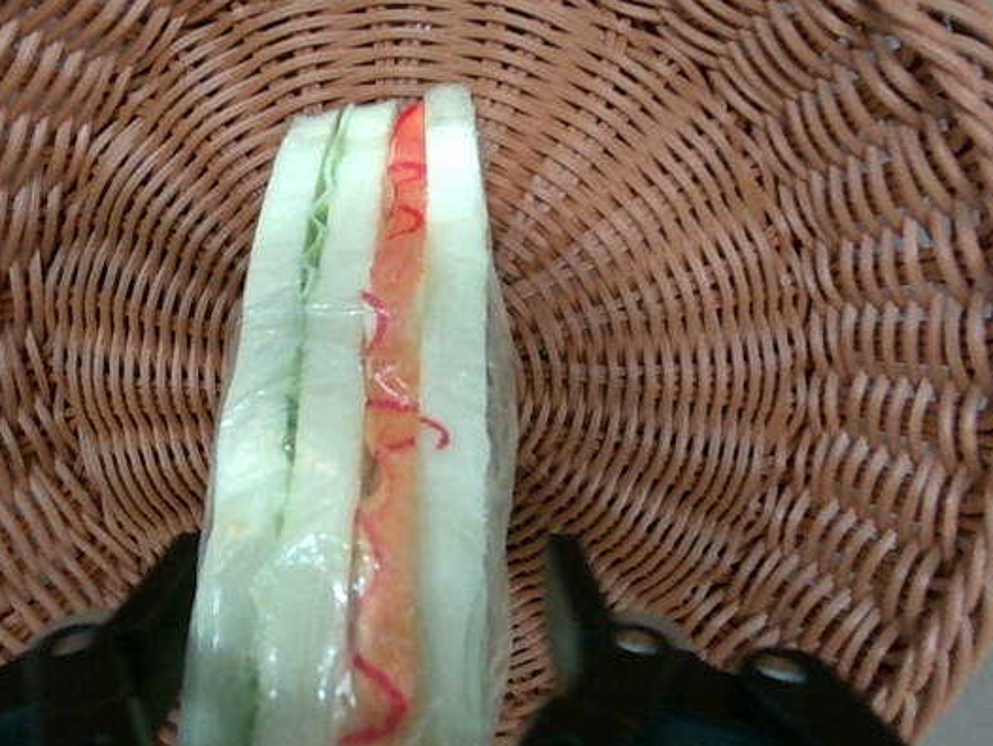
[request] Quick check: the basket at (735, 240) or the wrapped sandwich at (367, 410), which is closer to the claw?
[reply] wrapped sandwich
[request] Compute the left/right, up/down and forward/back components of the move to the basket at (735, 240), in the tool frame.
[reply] 0.092 m right / 0.069 m up / 0.042 m forward
